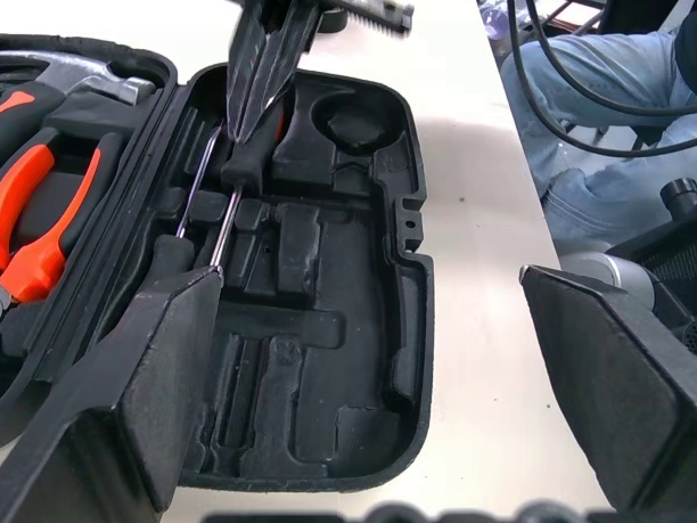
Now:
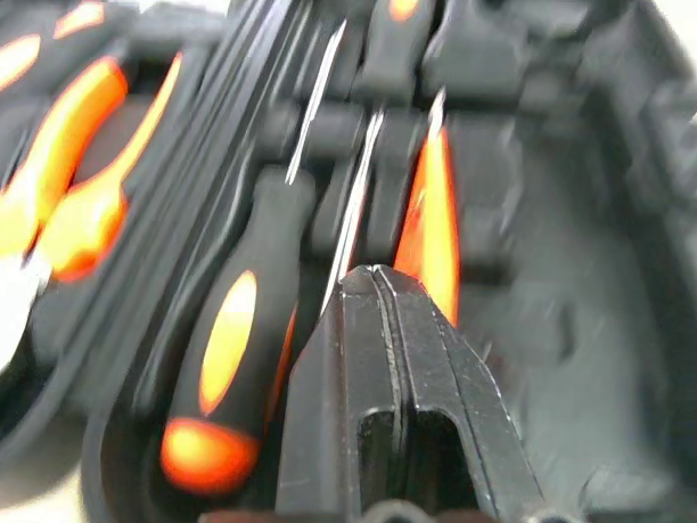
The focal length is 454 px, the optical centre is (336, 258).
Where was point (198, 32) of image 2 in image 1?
[113, 117]
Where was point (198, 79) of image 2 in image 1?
[115, 159]
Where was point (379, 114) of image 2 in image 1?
[238, 195]
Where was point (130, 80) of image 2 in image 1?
[59, 152]
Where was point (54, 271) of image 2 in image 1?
[13, 296]
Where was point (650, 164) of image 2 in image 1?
[393, 237]
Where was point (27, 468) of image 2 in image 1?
[8, 418]
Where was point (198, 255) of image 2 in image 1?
[117, 288]
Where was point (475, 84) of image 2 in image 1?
[305, 176]
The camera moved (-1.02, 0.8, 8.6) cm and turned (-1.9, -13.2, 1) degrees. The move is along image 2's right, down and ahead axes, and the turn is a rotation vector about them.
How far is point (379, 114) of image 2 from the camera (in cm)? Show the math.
In image 1: (238, 195)
Lens distortion: small
With the camera's turn undone = (238, 195) rotated by (1.9, 13.2, -1) degrees = (343, 182)
Parallax in y = 182 − 114 = 68 px
Pixels from centre = 182 − 258 = -76 px
Depth = (focal length × move down − pixels from centre × move ahead) / parallax = (454 × 0.8 − (-76) × 8.6) / 68 = (363.2 − (-653.6)) / 68 = 1016.8 / 68 = 15.0 cm
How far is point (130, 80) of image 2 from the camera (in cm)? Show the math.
In image 1: (59, 152)
Lens distortion: small
With the camera's turn undone = (59, 152) rotated by (1.9, 13.2, -1) degrees = (184, 151)
Parallax in y = 151 − 80 = 71 px
Pixels from centre = 151 − 258 = -107 px
Depth = (focal length × move down − pixels from centre × move ahead) / parallax = (454 × 0.8 − (-107) × 8.6) / 71 = (363.2 − (-920.2)) / 71 = 1283.4 / 71 = 18.1 cm
